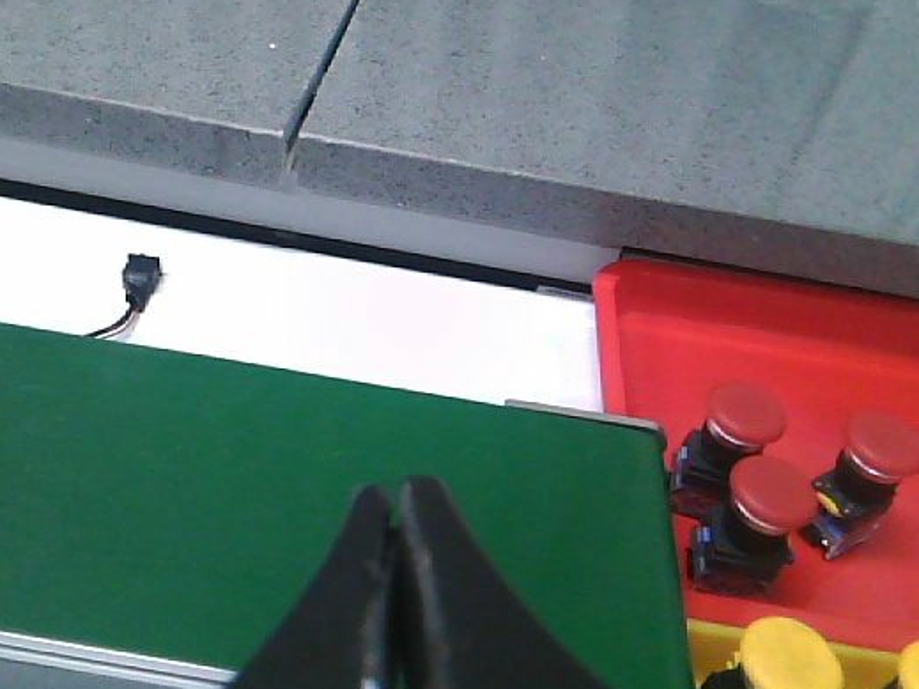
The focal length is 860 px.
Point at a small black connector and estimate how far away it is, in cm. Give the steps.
Position in the image: (140, 271)
Opposite edges: (130, 305), (148, 256)
Size in the image = sqrt((148 - 130)^2 + (305 - 256)^2) = 52 px
Actual size: about 3.3 cm
Depth = focal length * actual size / size in the image = 860 * 3.3 / 52 = 54.6 cm
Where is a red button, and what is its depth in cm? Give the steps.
Position in the image: (742, 411)
Opposite edges: (707, 413), (783, 413)
Size in the image = 783 - 707 = 76 px
Actual size: about 3.5 cm
Depth = focal length * actual size / size in the image = 860 * 3.5 / 76 = 39.6 cm
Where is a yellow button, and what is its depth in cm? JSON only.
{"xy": [794, 673], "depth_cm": 31.8}
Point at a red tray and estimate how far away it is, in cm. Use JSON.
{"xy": [684, 328], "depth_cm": 55.7}
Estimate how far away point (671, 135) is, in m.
0.557
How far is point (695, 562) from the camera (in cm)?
41.6
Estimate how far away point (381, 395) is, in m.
0.404
